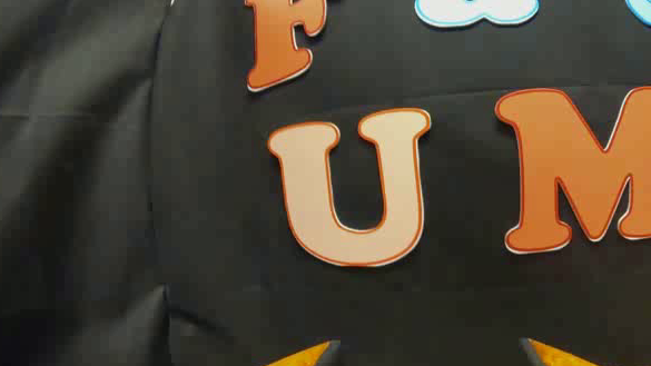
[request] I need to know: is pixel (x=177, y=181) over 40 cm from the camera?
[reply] Yep
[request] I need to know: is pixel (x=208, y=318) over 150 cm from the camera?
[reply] Nope
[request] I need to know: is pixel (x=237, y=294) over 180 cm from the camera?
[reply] Nope
